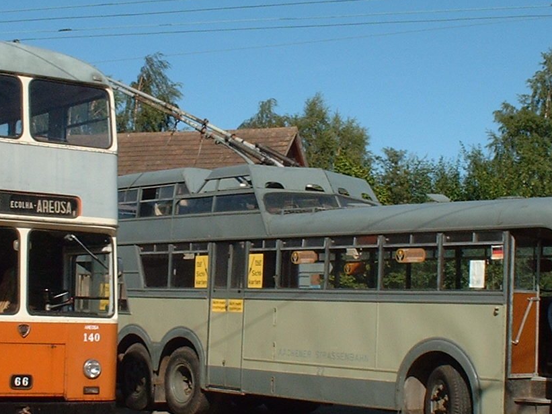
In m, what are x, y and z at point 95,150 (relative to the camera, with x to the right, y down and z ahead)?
(-2.08, -0.66, 13.80)

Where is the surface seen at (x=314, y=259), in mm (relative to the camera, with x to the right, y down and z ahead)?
(528, 708, 16327)

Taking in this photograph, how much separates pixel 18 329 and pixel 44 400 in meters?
0.86

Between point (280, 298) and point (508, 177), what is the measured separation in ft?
63.5

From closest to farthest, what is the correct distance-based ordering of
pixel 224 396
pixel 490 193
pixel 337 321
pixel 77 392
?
pixel 77 392, pixel 337 321, pixel 224 396, pixel 490 193

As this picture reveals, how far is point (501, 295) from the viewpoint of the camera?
13.7 metres

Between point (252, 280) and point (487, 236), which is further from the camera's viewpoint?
point (252, 280)

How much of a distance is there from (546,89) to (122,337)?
54880 millimetres

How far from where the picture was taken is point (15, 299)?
12982 millimetres

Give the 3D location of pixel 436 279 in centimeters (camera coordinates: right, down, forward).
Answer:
(193, 88, 1456)

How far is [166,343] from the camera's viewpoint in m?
18.7

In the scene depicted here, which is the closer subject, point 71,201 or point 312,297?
point 71,201

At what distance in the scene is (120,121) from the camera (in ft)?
209

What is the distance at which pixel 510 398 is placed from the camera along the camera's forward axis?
532 inches

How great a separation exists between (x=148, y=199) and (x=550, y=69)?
181ft

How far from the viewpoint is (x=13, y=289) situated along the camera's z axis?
42.6 feet

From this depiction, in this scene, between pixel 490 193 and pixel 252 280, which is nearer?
pixel 252 280

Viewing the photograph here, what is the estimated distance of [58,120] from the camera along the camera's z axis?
44.6ft

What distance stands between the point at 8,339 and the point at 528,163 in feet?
103

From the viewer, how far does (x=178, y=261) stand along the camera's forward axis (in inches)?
737

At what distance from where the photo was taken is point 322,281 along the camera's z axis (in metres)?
16.1

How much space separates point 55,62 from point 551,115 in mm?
58624

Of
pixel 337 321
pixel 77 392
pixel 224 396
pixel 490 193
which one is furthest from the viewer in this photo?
pixel 490 193
